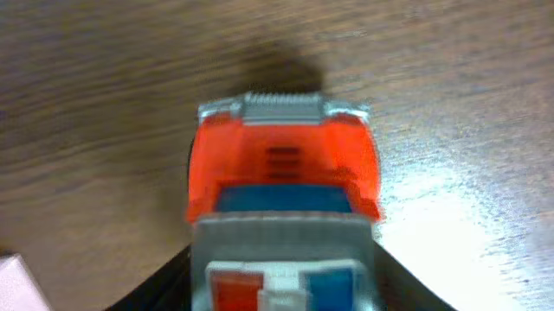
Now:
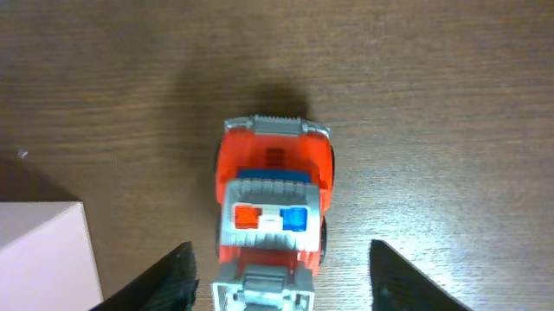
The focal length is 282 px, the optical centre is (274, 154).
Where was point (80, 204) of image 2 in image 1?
[16, 257]
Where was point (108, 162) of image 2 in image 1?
[36, 197]
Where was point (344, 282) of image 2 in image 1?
hidden
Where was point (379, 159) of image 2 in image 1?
[419, 126]
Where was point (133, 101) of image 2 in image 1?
[43, 105]
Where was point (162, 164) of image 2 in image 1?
[109, 187]
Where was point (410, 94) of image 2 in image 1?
[458, 16]
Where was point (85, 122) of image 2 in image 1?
out of view
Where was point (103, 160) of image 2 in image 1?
[28, 195]
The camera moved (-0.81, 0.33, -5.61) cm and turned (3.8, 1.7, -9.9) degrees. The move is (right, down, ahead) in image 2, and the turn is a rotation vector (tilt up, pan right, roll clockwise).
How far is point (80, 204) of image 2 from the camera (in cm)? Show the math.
Match in image 1: (16, 257)
Lens distortion: small
With the camera's turn undone = (16, 257) rotated by (-3.8, -1.7, 9.9) degrees = (-22, 232)
Disparity in x = -22 - 80 = -102 px
Pixels from centre = -22 - 274 = -296 px
Depth = (focal length · move right - pixels from centre · move ahead) / disparity = (282 · (-0.81) - (-296) · (-5.61)) / (-102) = (-228.42 - 1660.56) / (-102) = -1888.98 / (-102) = 18.5 cm
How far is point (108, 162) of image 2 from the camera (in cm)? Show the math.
Match in image 1: (36, 197)
Lens distortion: small
With the camera's turn undone = (36, 197) rotated by (-3.8, -1.7, 9.9) degrees = (14, 174)
Disparity in x = 14 - 108 = -94 px
Pixels from centre = 14 - 274 = -260 px
Depth = (focal length · move right - pixels from centre · move ahead) / disparity = (282 · (-0.81) - (-260) · (-5.61)) / (-94) = (-228.42 - 1458.6) / (-94) = -1687.02 / (-94) = 17.9 cm
